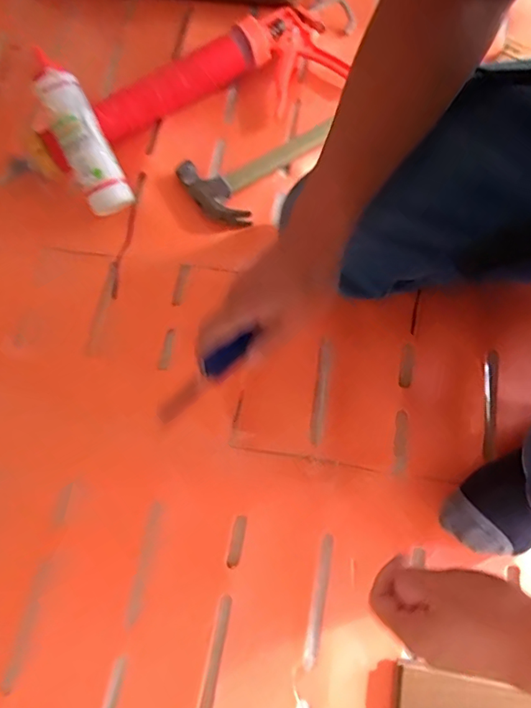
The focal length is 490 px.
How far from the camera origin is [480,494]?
512 millimetres

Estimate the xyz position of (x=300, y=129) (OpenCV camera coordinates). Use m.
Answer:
(0.053, -0.342, 0.741)

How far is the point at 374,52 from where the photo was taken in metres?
0.397

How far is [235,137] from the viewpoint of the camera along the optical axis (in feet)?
2.387

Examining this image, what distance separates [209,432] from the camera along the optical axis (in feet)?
1.915

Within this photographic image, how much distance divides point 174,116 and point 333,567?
0.654 m

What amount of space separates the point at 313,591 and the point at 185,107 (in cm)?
68.4

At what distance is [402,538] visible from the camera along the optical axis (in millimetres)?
538

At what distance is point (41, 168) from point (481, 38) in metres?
0.572

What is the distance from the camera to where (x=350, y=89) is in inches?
16.08

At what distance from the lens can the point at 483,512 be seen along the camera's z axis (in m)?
0.499

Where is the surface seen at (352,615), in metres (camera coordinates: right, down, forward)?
(0.092, 0.275, 0.512)

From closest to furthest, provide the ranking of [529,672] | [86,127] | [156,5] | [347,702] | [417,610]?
[529,672]
[417,610]
[347,702]
[86,127]
[156,5]

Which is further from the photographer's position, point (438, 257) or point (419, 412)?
point (419, 412)

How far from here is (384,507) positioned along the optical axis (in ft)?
1.816

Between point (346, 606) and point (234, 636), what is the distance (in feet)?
0.409

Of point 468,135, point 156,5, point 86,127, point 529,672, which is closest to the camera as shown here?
point 529,672

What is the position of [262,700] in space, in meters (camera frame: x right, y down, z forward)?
(-0.004, 0.361, 0.507)

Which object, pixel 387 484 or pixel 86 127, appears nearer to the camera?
pixel 387 484

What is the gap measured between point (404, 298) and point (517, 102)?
0.791 feet

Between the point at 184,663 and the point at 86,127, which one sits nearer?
the point at 184,663

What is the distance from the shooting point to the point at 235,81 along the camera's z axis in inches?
28.56

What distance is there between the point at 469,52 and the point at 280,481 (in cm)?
45.4
